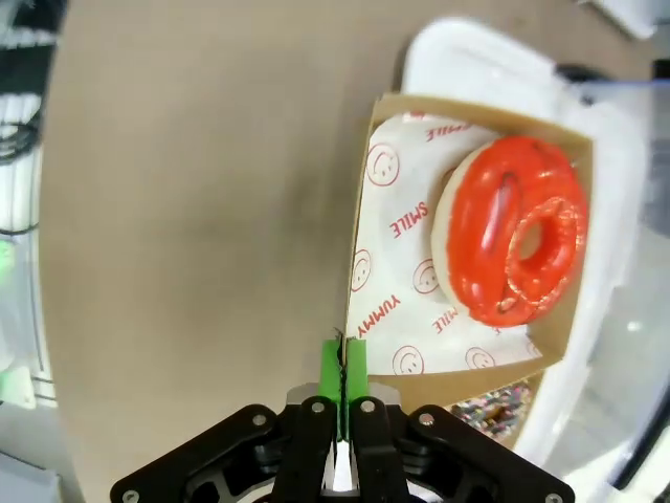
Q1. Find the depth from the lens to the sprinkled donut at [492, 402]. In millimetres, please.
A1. The camera sees the sprinkled donut at [492, 402] at a depth of 311 mm.

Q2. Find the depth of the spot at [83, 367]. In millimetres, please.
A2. The camera sees the spot at [83, 367] at a depth of 255 mm.

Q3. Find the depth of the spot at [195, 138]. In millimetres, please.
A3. The camera sees the spot at [195, 138] at a depth of 233 mm.

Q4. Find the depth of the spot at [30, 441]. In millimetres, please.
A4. The camera sees the spot at [30, 441] at a depth of 903 mm.

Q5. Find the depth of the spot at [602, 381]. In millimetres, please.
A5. The camera sees the spot at [602, 381] at a depth of 374 mm.

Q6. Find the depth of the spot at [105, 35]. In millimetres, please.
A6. The camera sees the spot at [105, 35] at a depth of 195 mm.

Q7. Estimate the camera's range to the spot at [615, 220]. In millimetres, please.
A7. As far as I can tell, the spot at [615, 220] is 335 mm from the camera.

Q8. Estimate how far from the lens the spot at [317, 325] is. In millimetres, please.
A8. From where the picture was taken, the spot at [317, 325] is about 291 mm away.

